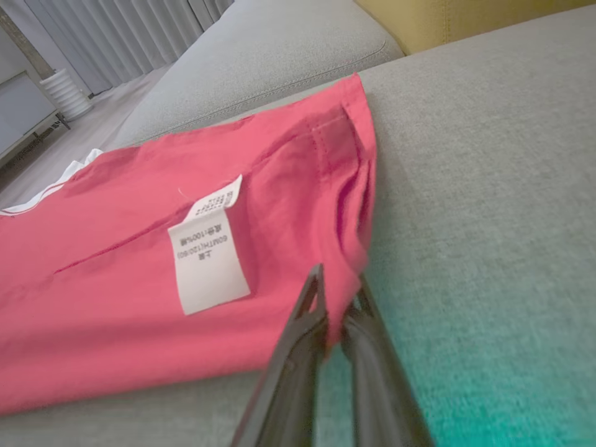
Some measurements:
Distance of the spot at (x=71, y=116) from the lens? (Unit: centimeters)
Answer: 299.2 centimeters
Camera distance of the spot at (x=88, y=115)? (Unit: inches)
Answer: 115.4 inches
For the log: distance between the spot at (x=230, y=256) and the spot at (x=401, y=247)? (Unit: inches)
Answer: 2.7 inches
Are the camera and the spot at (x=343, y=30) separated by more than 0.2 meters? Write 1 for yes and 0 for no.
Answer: 1
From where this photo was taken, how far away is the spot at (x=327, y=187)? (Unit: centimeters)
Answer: 14.0 centimeters
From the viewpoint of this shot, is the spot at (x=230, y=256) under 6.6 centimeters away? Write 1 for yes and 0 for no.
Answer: 0
